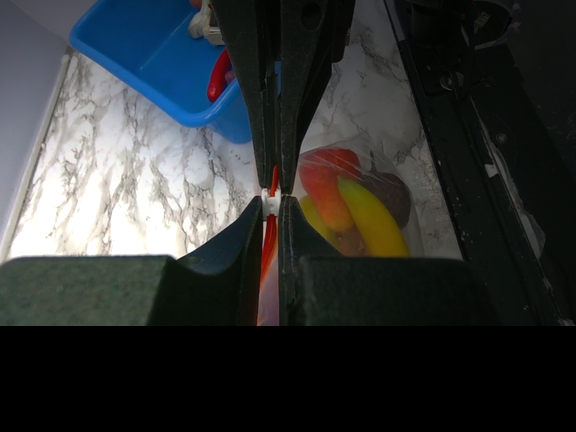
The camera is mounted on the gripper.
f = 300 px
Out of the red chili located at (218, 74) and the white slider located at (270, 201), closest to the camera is the white slider.
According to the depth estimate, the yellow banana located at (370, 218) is twenty-five centimetres from the camera.
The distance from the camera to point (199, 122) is thirty-four centimetres.
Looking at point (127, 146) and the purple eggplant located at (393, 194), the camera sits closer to the purple eggplant located at (393, 194).
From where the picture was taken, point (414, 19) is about forty-one centimetres away.
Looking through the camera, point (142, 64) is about sixty-one centimetres away.
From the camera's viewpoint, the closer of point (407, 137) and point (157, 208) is point (407, 137).
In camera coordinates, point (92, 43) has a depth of fifty-three centimetres.
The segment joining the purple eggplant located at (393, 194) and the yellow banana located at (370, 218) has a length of four centimetres.
